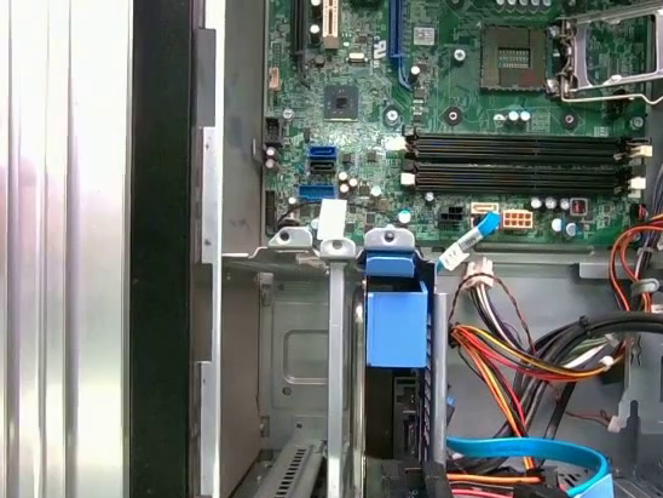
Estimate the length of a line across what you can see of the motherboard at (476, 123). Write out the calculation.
Physical size ≈ 24.1 cm
Endpoints: (265, 123), (644, 123)
Size in the image = 644 - 265 = 379 px
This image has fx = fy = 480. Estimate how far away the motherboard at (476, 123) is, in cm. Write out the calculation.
Distance = focal length * physical size / size in the image = 480 * 24.1 / 379 = 30.5 cm
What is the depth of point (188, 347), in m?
0.150
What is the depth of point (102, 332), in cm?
32.4
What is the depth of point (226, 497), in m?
0.221
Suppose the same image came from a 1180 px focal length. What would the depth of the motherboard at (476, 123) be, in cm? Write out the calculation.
Distance = focal length * physical size / size in the image = 1180 * 24.1 / 379 = 75.0 cm
